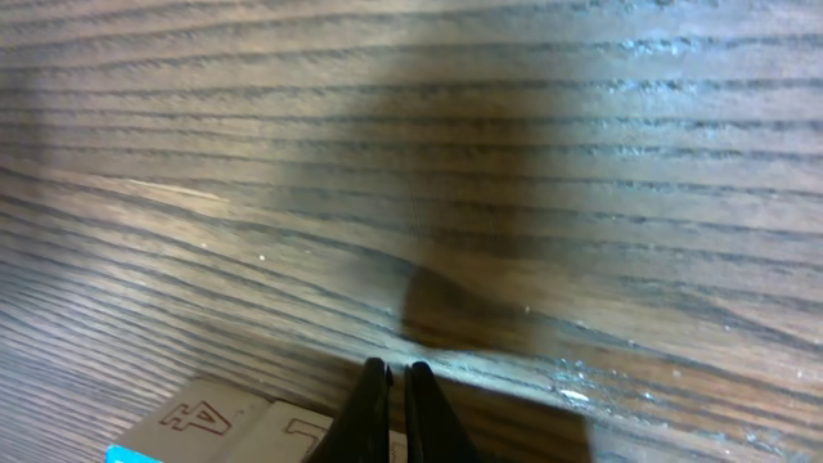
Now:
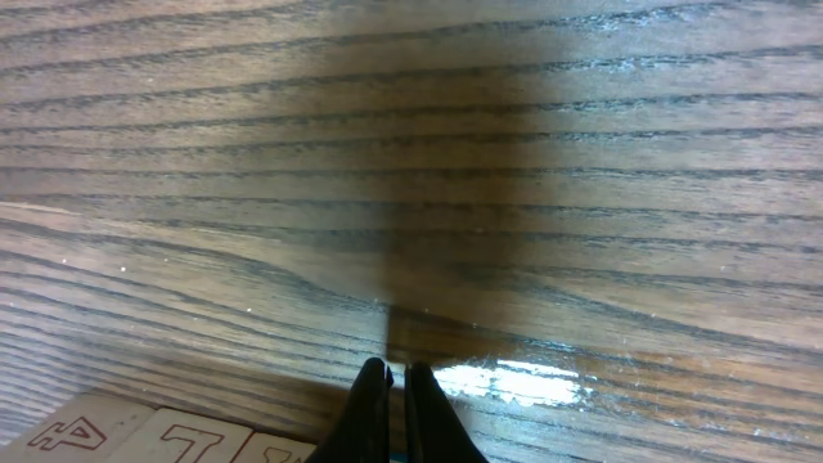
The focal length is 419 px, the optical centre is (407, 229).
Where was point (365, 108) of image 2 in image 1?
[547, 116]
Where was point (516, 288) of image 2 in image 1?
[682, 308]
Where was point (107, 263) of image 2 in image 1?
[246, 250]
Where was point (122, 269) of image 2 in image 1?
[261, 257]
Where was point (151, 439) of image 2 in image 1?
[274, 430]
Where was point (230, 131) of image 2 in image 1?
[400, 129]
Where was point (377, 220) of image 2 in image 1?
[541, 228]
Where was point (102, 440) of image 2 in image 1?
[227, 426]
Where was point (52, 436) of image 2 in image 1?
[180, 417]
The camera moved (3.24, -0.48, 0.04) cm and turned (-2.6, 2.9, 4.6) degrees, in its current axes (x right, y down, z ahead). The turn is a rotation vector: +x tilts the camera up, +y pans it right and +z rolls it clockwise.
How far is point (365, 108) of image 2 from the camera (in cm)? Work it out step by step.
In image 1: (547, 116)
Lens distortion: small
With the camera's turn undone = (547, 116) rotated by (2.6, -2.9, -4.6) degrees = (515, 87)
Disparity in x = 515 - 365 = 150 px
Pixels from centre = 515 - 407 = 108 px
Depth = (focal length * move right - pixels from centre * move ahead) / disparity = (419 * 3.24 - 108 * 0.04) / 150 = (1357.56 - 4.32) / 150 = 1353.24 / 150 = 9.0 cm
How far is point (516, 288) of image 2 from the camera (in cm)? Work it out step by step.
In image 1: (682, 308)
Lens distortion: small
With the camera's turn undone = (682, 308) rotated by (2.6, -2.9, -4.6) degrees = (655, 266)
Disparity in x = 655 - 516 = 139 px
Pixels from centre = 655 - 407 = 248 px
Depth = (focal length * move right - pixels from centre * move ahead) / disparity = (419 * 3.24 - 248 * 0.04) / 139 = (1357.56 - 9.92) / 139 = 1347.64 / 139 = 9.7 cm
